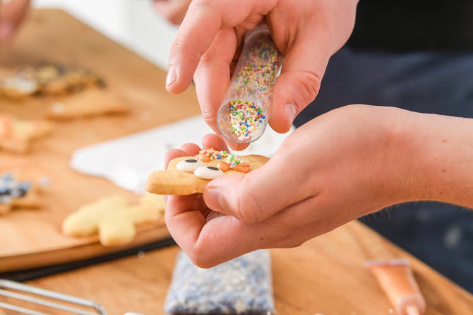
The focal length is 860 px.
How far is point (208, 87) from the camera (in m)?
0.533
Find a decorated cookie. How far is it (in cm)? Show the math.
Position in the image: (200, 171)
Endpoints: (145, 186), (267, 157)
Size in pixels = √((267 - 145)² + (186 - 157)²) = 125 px
Physical size ≈ 7.0 cm
Depth = focal length × physical size / size in pixels = 860 × 7.0 / 125 = 48.2 cm
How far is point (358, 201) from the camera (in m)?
0.460
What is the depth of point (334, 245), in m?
0.639
